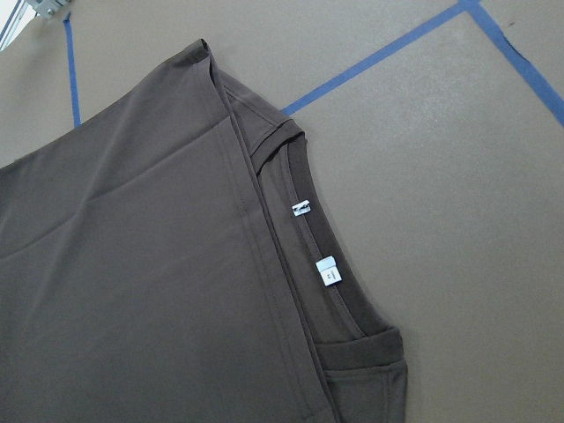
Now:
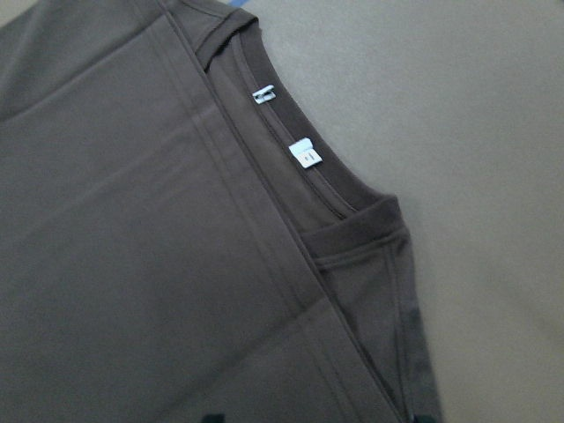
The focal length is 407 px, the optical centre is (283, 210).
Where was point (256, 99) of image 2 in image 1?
[294, 211]
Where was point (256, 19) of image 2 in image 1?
[302, 133]
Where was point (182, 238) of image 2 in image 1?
[225, 327]
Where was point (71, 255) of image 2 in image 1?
[144, 323]
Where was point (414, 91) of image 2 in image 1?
[431, 225]
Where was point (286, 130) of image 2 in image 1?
[316, 245]
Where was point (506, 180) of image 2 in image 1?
[501, 331]
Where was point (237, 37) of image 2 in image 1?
[285, 147]
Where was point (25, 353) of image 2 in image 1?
[106, 397]
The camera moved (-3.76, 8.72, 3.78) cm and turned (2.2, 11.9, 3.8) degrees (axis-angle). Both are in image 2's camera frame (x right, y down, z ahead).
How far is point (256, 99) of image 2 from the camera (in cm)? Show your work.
Same point in image 1: (294, 211)
Lens distortion: small
With the camera's turn undone = (294, 211) rotated by (-2.2, -11.9, -3.8) degrees = (209, 229)
Disparity in y = 229 - 99 = 130 px
Pixels from centre = 229 - 210 = 19 px
Depth = (focal length · move down - pixels from centre · move ahead) / disparity = (407 · 8.72 - 19 · 3.78) / 130 = (3549.04 - 71.82) / 130 = 3477.22 / 130 = 26.7 cm
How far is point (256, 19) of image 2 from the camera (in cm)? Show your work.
Same point in image 1: (302, 133)
Lens distortion: small
With the camera's turn undone = (302, 133) rotated by (-2.2, -11.9, -3.8) degrees = (212, 150)
Disparity in y = 150 - 19 = 131 px
Pixels from centre = 150 - 210 = -60 px
Depth = (focal length · move down - pixels from centre · move ahead) / disparity = (407 · 8.72 - (-60) · 3.78) / 131 = (3549.04 - (-226.8)) / 131 = 3775.84 / 131 = 28.8 cm
